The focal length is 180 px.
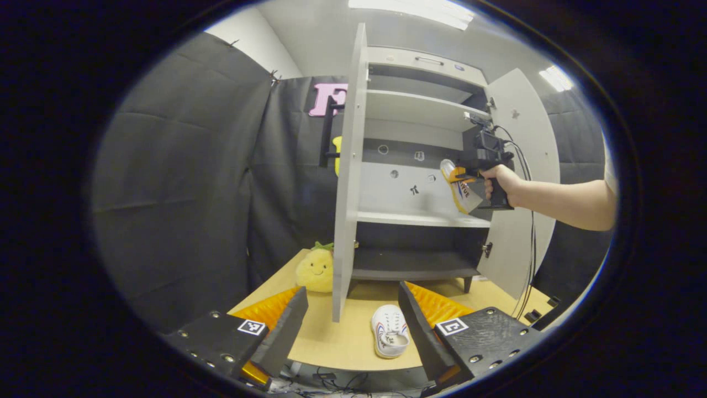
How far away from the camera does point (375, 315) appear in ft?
1.263

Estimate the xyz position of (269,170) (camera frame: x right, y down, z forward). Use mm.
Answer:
(-475, -193, 908)

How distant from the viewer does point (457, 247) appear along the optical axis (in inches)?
26.43

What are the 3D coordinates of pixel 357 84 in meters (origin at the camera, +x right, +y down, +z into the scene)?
(0.006, -0.198, 0.211)

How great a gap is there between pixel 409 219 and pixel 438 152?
1.393 feet

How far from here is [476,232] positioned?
542 millimetres

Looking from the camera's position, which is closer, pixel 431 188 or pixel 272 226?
pixel 431 188

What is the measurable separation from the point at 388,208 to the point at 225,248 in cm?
84.1

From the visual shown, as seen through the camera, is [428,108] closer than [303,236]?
Yes

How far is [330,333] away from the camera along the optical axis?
0.324m

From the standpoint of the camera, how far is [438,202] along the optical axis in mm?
715

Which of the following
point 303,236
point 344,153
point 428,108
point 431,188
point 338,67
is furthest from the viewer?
point 338,67

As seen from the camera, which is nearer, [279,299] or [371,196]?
[279,299]

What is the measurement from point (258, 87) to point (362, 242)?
1219 millimetres

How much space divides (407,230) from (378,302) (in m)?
0.366

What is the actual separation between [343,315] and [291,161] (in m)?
0.846

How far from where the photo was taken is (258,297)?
0.439 meters

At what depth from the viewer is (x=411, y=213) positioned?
65.3 centimetres

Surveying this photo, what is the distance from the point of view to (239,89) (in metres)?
0.717

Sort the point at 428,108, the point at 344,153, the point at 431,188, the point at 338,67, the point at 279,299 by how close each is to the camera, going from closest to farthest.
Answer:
the point at 279,299 → the point at 344,153 → the point at 428,108 → the point at 431,188 → the point at 338,67

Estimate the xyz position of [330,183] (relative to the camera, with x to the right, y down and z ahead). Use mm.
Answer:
(-118, -100, 890)

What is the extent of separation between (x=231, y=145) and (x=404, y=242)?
1.009 metres

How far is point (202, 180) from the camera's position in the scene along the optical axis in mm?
665
